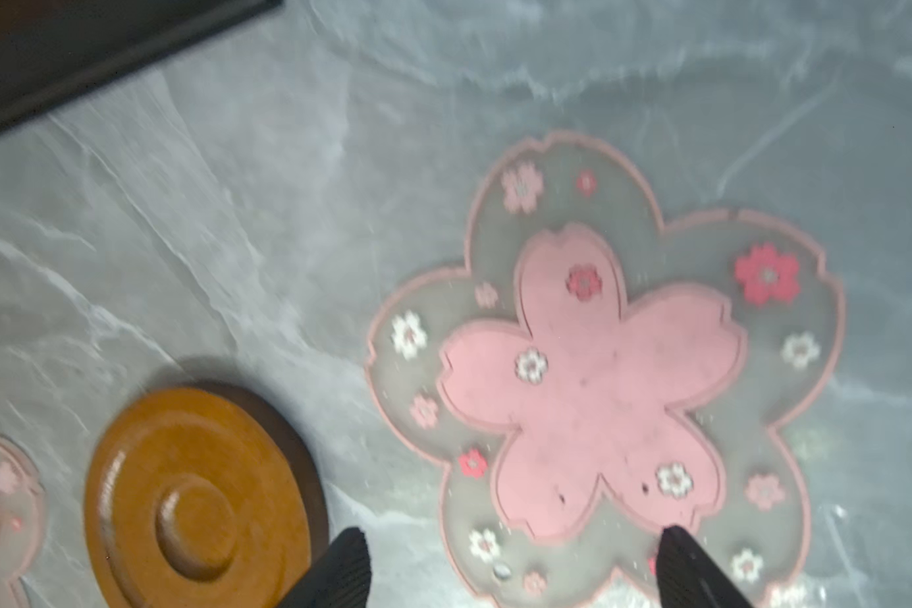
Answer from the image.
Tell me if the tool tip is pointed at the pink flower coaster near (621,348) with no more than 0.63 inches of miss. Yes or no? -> no
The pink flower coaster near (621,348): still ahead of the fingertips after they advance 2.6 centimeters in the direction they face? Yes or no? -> yes
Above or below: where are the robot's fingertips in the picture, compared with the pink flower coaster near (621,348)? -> below
